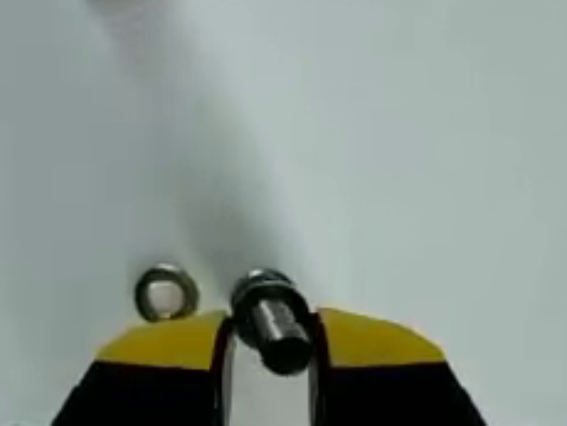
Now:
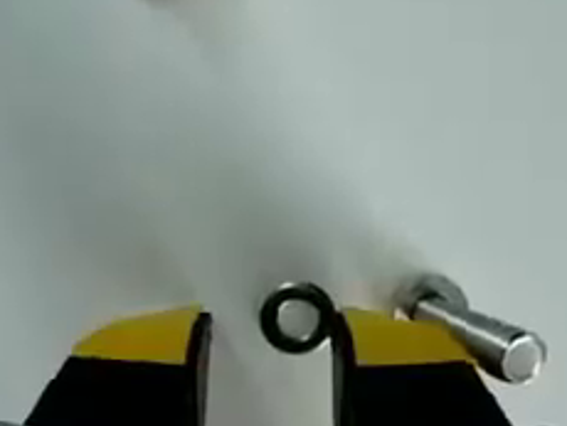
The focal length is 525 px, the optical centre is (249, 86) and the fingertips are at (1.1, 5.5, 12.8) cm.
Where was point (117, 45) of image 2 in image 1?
[56, 36]
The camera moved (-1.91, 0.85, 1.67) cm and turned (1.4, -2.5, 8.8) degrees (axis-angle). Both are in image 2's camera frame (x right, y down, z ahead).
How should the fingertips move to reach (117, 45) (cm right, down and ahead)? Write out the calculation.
Same point in image 1: (56, 36)
Lens distortion: too large to triangulate
Depth ≈ 14.4 cm
Right of the camera = (x − centre x) × depth ÷ focal length = (117 − 249) × 14.4 ÷ 525 = -3.6 cm
Down from the camera = (y − centre y) × depth ÷ focal length = (45 − 86) × 14.4 ÷ 525 = -1.1 cm
Offset = (right, down, depth) − fingertips = (-3.6, -1.1, 14.4) − (1.1, 5.5, 12.8) = (-4.7, -6.6, 1.6) cm
Between the fingers? no
